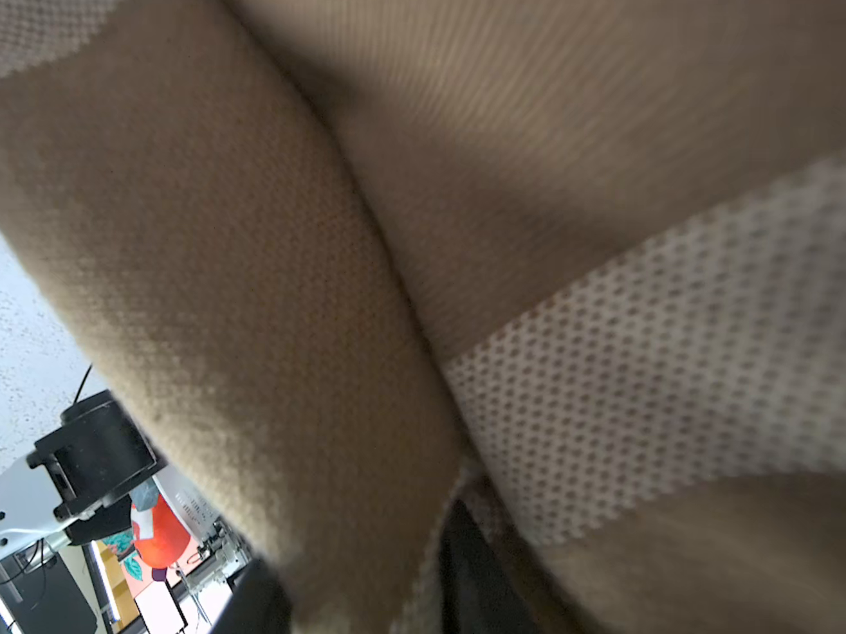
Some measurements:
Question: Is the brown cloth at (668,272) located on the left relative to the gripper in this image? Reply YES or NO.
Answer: NO

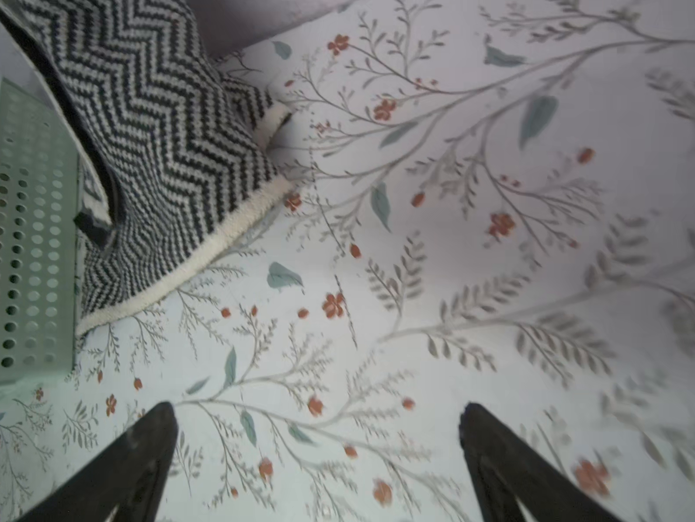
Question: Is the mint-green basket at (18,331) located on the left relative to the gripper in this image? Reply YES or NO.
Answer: YES

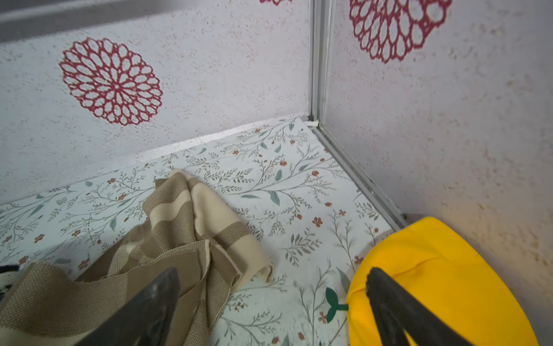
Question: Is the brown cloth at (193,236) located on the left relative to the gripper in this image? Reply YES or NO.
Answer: YES

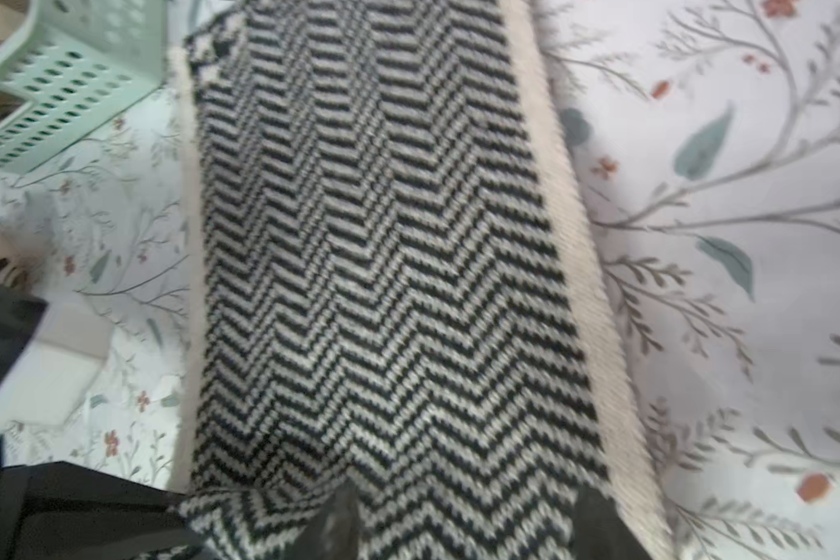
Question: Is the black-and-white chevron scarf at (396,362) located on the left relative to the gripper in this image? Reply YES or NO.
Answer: YES

